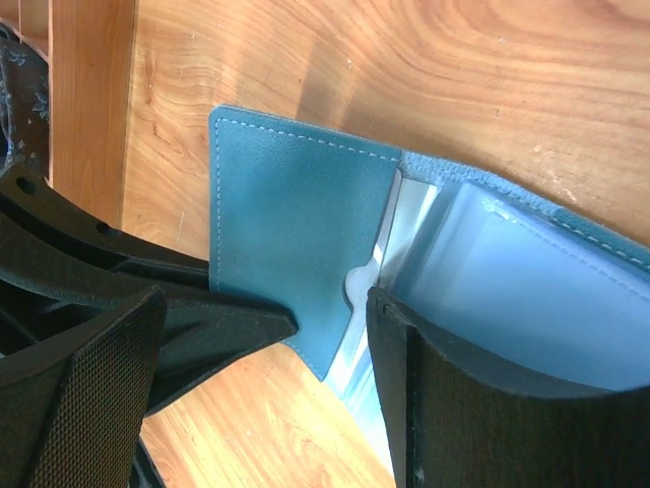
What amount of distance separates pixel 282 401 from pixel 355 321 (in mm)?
73

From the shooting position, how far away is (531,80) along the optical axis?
0.374ft

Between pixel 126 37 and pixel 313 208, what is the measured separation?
219mm

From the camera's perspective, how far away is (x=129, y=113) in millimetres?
291

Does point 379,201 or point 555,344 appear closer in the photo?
point 555,344

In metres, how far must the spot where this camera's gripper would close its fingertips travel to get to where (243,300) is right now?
0.026

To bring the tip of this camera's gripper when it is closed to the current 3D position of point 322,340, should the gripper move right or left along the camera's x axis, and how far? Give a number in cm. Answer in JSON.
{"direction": "right", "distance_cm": 1.9}

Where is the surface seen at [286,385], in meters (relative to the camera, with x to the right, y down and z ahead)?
(-0.018, 0.066, 0.202)

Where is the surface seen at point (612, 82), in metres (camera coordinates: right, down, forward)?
(0.064, -0.036, 0.103)

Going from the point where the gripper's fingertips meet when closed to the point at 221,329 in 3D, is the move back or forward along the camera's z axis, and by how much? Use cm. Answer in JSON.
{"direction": "forward", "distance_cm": 2.2}

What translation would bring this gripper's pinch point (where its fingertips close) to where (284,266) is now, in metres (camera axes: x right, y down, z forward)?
(0.005, -0.010, 0.011)

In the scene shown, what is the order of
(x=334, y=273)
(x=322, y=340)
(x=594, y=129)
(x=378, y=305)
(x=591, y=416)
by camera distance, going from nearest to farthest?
(x=591, y=416)
(x=594, y=129)
(x=378, y=305)
(x=334, y=273)
(x=322, y=340)

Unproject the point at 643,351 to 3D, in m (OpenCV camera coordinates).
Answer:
(0.066, 0.022, 0.097)

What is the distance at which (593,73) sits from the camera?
105mm

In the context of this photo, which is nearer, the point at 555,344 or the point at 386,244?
the point at 555,344

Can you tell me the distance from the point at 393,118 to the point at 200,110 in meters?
0.124

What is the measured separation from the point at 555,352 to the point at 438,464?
44 millimetres

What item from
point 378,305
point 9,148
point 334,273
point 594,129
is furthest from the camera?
point 9,148

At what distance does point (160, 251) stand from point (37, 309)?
0.049 meters

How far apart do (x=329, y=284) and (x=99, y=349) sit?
0.278ft

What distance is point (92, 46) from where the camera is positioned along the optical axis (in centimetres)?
26.0

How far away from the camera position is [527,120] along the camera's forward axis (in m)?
0.116

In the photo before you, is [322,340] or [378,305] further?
[322,340]

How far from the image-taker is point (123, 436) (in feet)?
0.344

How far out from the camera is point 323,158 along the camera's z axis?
0.425 ft

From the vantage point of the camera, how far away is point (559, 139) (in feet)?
0.366

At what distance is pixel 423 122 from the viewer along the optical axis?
0.136 m
